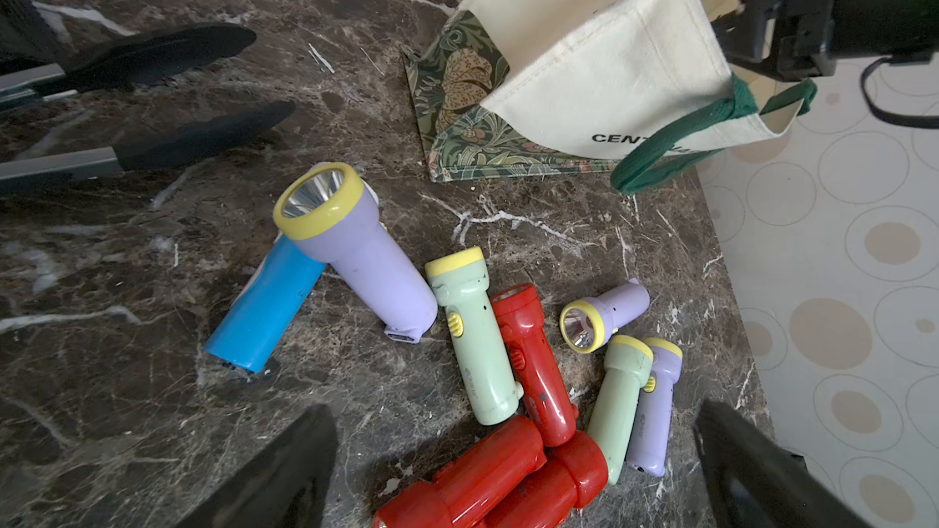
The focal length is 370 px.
Answer left or right: which side of the hand is the blue flashlight at pixel column 263, row 308 on in the photo? Left.
Estimate from the photo: is the yellow-headed lilac flashlight at pixel column 362, row 262 within 9cm of the gripper's fingertips in a straight line? No.
